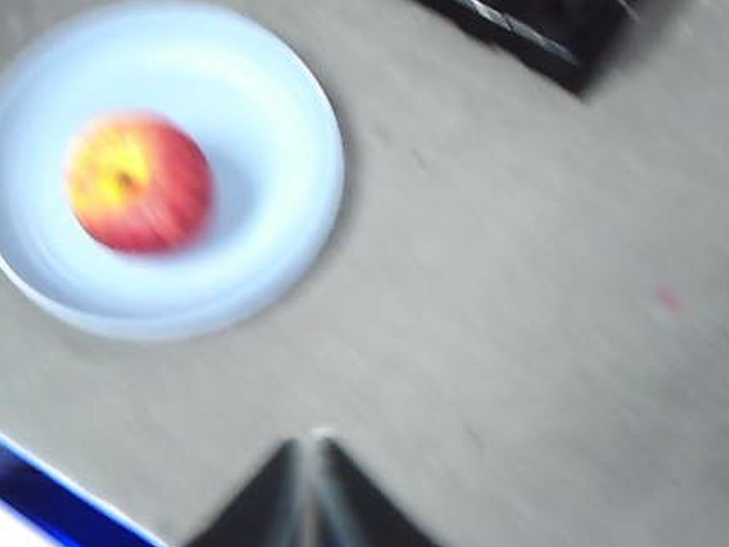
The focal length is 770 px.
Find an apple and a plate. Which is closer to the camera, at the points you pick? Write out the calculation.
Apple: at (137, 173), depth ≈ 37.0 cm
Plate: at (190, 62), depth ≈ 45.7 cm
Depths: 37.0 < 45.7
Answer: apple
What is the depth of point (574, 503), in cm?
38.8
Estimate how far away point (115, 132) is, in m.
0.377
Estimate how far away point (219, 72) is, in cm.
45.7
